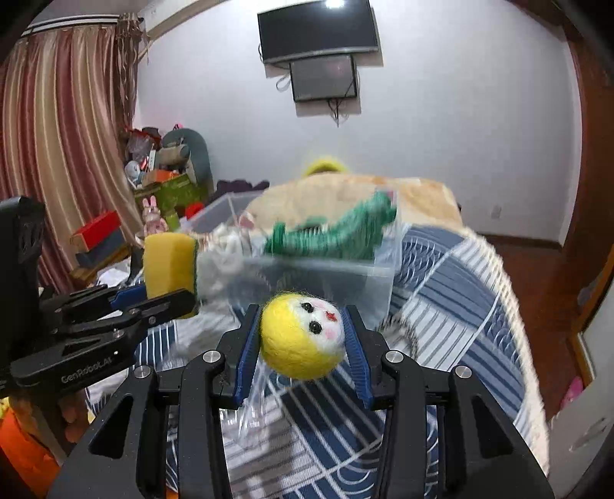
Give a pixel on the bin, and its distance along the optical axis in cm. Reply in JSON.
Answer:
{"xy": [326, 276], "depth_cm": 16.8}

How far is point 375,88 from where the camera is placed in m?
1.122

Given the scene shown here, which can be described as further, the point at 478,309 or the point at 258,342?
the point at 478,309

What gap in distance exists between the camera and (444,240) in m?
0.247

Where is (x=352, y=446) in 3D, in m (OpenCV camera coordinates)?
(0.034, 0.123, 0.112)

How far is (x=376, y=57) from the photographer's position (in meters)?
1.001

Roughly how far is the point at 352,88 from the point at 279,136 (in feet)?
1.928

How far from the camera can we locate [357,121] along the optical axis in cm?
127.6

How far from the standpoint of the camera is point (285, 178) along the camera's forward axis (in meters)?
1.621

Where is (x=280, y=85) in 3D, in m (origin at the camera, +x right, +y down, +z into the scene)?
(-0.129, -1.098, 1.255)

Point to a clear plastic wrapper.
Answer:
(253,415)

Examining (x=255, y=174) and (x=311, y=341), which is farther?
(x=255, y=174)

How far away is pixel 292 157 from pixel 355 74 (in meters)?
0.705

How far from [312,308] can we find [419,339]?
112 mm

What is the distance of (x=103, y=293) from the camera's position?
13.5cm

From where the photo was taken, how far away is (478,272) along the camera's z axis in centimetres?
19.9

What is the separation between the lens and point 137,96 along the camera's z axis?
56.99 inches

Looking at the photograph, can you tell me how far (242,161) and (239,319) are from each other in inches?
64.03

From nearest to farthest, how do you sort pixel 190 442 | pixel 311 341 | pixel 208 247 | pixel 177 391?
pixel 190 442, pixel 177 391, pixel 311 341, pixel 208 247
